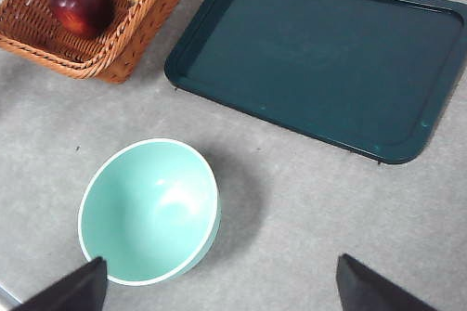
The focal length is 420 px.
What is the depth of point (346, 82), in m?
0.38
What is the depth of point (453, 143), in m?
0.33
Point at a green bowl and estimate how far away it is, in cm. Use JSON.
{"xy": [149, 213], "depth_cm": 37.6}
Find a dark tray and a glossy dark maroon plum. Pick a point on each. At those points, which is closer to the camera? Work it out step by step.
Dark tray: pixel (349, 65), depth ~ 38.3 cm
Glossy dark maroon plum: pixel (81, 6), depth ~ 46.0 cm
Comparison: 38.3 < 46.0
Answer: dark tray
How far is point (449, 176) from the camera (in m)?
0.32
